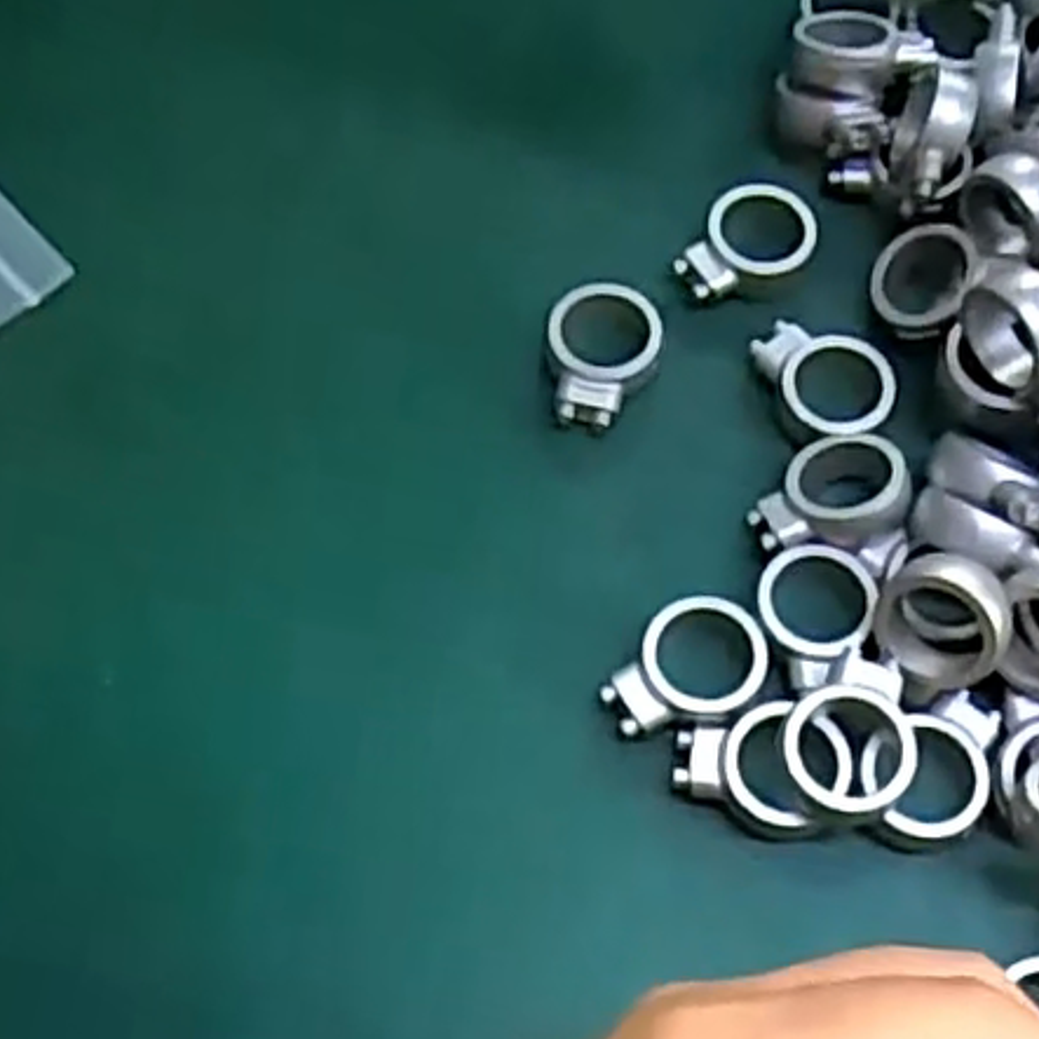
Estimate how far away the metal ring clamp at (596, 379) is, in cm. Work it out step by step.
Edge pixels: (598, 280), (598, 434)
Physical span ≈ 3.4 cm
Span in pixels = 434 − 280 = 154 px
Focal length ≈ 1380 px
Distance = focal length × physical span / span in pixels = 1380 × 3.4 / 154 = 30.5 cm
